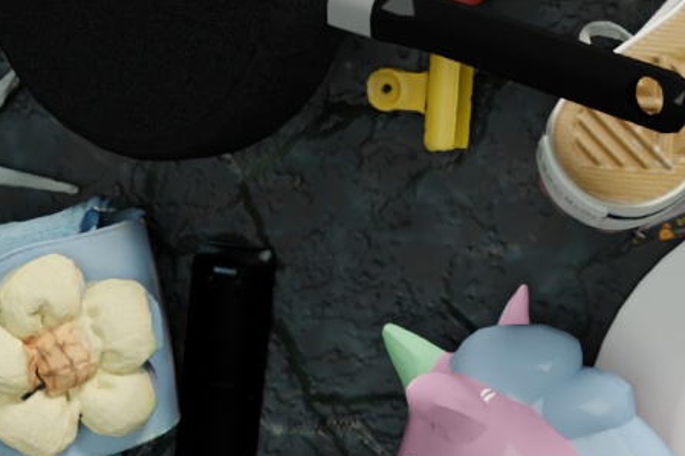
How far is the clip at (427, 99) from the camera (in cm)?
65.3
